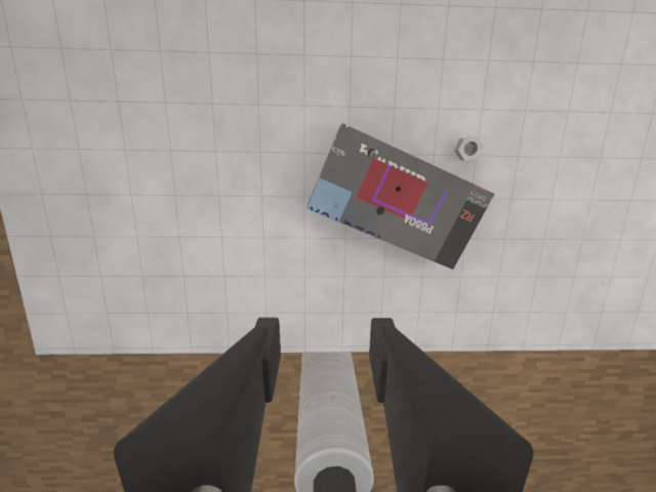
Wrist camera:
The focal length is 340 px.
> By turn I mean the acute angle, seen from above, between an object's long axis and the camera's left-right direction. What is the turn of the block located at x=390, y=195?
23°
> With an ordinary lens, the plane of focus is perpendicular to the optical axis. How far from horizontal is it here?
16°
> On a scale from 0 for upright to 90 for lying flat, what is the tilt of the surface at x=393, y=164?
90°
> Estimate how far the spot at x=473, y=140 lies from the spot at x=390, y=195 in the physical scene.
0.09 metres
